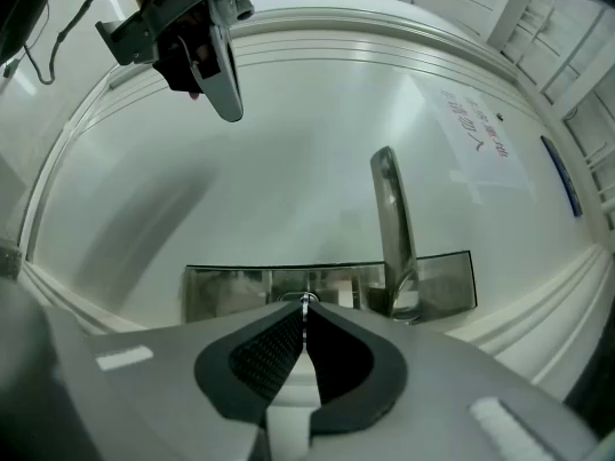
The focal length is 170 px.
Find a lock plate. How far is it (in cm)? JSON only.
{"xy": [223, 292], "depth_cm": 15.6}
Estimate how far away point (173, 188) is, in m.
0.20
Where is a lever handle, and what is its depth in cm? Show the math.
Position in the image: (389, 214)
Endpoints: (381, 236), (412, 232)
Span in pixels = sqrt((412 - 381)^2 + (236 - 232)^2) = 31 px
Real span: about 2.1 cm
Depth = focal length * real span / span in pixels = 170 * 2.1 / 31 = 11.5 cm
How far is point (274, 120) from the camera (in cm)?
23.8
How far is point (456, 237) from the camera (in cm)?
17.6
